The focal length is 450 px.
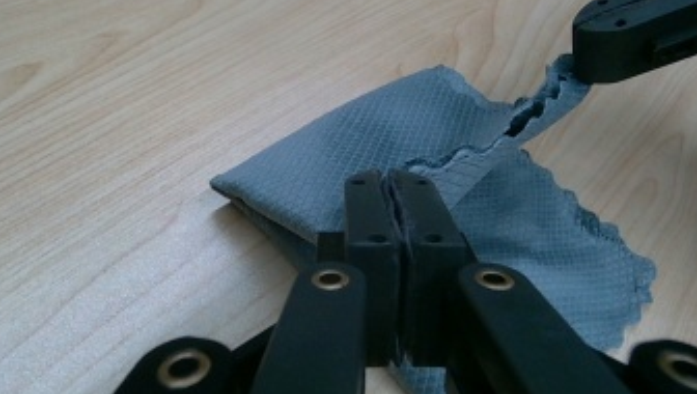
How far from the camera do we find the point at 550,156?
22.0cm

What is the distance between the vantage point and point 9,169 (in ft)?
0.515

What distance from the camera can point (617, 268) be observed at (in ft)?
0.614

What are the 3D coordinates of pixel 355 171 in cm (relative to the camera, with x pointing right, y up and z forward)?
(0.2, 0.8, 14.3)

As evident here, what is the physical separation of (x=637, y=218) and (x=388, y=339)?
18.6 centimetres

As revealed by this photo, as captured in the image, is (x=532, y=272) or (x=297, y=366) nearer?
(x=297, y=366)

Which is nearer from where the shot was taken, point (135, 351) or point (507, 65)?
point (135, 351)

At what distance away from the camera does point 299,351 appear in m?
0.058

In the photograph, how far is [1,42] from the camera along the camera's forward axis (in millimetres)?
185

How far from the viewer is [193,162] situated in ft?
0.574

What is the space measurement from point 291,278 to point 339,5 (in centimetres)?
16.4

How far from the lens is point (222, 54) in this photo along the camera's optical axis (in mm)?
209

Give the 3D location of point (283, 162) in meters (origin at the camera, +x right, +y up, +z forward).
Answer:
(-0.021, 0.011, 0.143)

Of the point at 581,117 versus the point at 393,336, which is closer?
the point at 393,336

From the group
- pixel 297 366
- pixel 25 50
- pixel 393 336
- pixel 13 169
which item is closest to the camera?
pixel 297 366

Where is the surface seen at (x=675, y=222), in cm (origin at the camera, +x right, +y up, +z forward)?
(15.5, -1.2, 21.5)

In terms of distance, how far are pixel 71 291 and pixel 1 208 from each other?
0.133 ft

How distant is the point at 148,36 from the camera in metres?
0.205

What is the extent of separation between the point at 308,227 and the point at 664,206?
193 mm

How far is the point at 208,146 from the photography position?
0.181 m

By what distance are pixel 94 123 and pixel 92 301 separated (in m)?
0.074

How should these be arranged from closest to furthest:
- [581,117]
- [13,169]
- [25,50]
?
[13,169] < [25,50] < [581,117]

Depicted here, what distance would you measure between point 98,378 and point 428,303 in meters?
0.107
